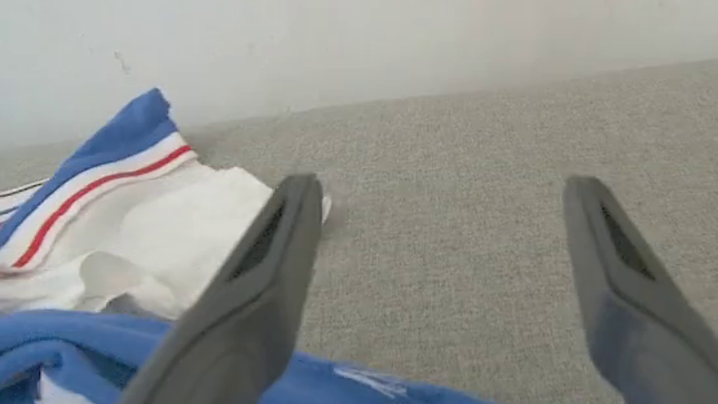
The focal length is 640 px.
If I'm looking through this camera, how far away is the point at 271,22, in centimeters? 50.6 cm
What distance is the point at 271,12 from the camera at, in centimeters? 50.0 cm
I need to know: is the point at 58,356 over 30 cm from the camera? no
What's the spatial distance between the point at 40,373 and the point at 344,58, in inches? 13.4 in
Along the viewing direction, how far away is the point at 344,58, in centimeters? 52.0 cm
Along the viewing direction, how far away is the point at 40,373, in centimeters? 24.6 cm
